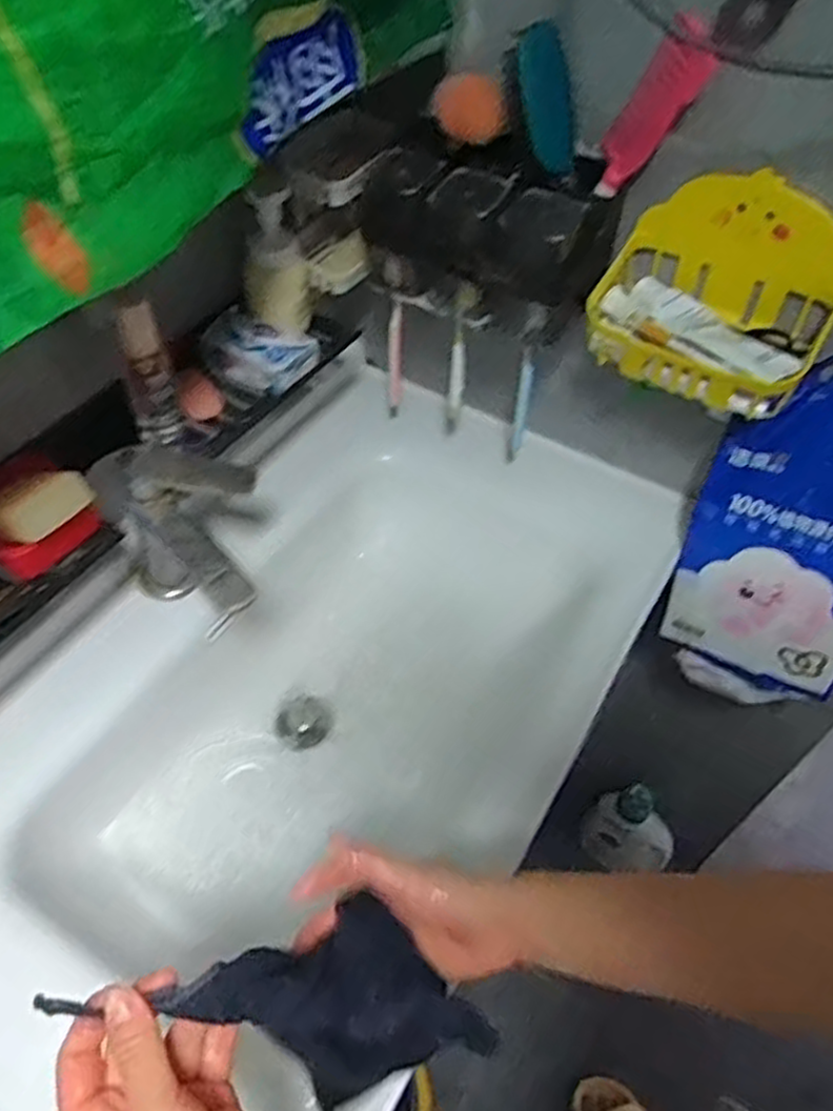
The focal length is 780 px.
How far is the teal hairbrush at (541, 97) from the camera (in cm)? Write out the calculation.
Edges: (538, 21), (558, 176)
Physical size across the line of sight: about 12.6 cm
Size in pixels = sqrt((558 - 538)^2 + (176 - 21)^2) = 156 px
Depth = focal length * physical size / size in pixels = 780 * 12.6 / 156 = 63.0 cm
